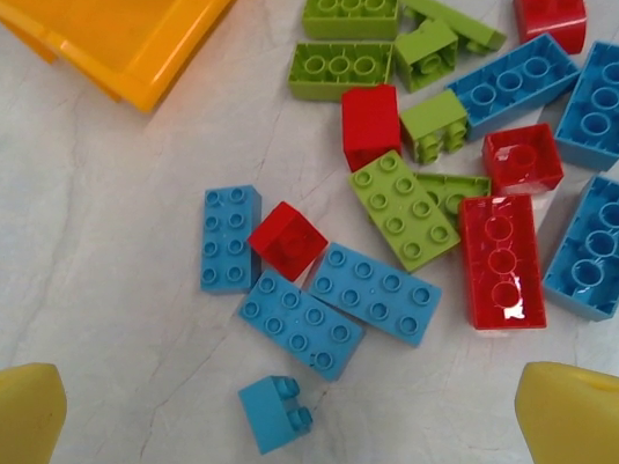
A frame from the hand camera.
closest between the small blue brick at (x=278, y=413) and the spot at pixel (x=52, y=97) ... The small blue brick at (x=278, y=413)
lens-to-spot at pixel (x=144, y=131) distance ... 33.2 cm
the spot at pixel (x=351, y=139) depth value ... 25.6 cm
nearer of the spot at pixel (x=611, y=236) and the spot at pixel (x=226, y=242) ... The spot at pixel (x=611, y=236)
the spot at pixel (x=108, y=451) distance from lens ... 26.7 cm
